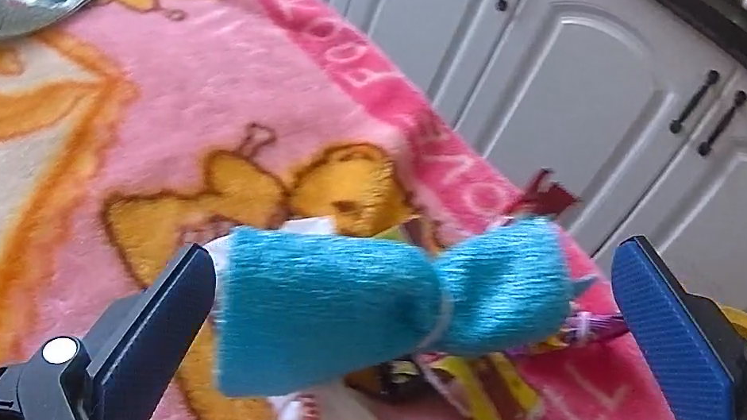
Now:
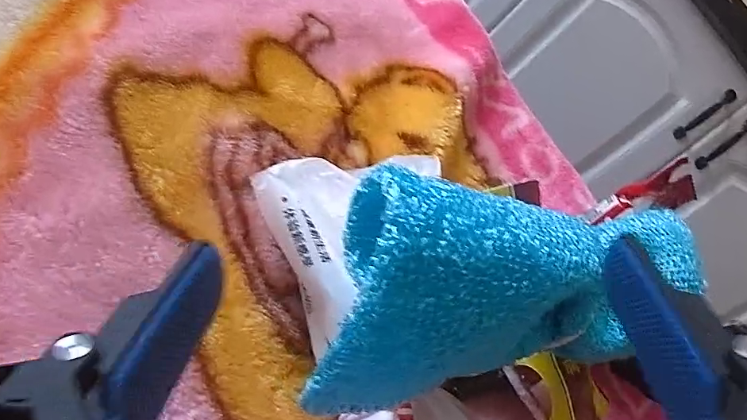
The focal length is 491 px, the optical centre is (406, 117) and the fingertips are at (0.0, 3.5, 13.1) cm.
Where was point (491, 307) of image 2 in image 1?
[312, 309]
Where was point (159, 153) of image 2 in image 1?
[144, 249]
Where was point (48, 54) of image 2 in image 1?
[59, 194]
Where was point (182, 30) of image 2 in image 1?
[151, 159]
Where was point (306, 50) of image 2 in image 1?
[252, 153]
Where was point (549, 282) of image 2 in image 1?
[356, 289]
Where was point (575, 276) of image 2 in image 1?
[379, 283]
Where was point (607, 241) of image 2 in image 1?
[460, 255]
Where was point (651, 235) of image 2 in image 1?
[506, 242]
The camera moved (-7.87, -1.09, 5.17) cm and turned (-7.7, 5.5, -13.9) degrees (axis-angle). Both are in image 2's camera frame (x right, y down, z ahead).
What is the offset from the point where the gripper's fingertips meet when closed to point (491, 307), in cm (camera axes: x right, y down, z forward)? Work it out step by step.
Same point in image 1: (312, 309)
Lens distortion: small
Corrected for the turn = (312, 309) rotated by (7.7, -5.5, 13.9) degrees = (232, 208)
Shift in x = 232 − 491 = -259 px
Pixels from centre = 232 − 406 = -174 px
Depth = (focal length × move right − pixels from centre × move ahead) / shift = (491 × (-7.87) − (-174) × 5.17) / (-259) = (-3864.17 − (-899.58)) / (-259) = -2964.59 / (-259) = 11.4 cm
Right of the camera ≈ 2.1 cm
Down from the camera ≈ 4.7 cm
From the fingertips = (right, down, depth) − fingertips = (2.1, 4.7, 11.4) − (0.0, 3.5, 13.1) = (2.1, 1.2, -1.7) cm
Between the fingers? maybe
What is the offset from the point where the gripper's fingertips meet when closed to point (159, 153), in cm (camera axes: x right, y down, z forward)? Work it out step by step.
Same point in image 1: (144, 249)
Lens distortion: too large to triangulate
Estimated depth ≈ 16.7 cm
Right of the camera ≈ -9.3 cm
Down from the camera ≈ 1.4 cm
From the fingertips = (right, down, depth) − fingertips = (-9.3, 1.4, 16.7) − (0.0, 3.5, 13.1) = (-9.3, -2.1, 3.6) cm
Between the fingers? no
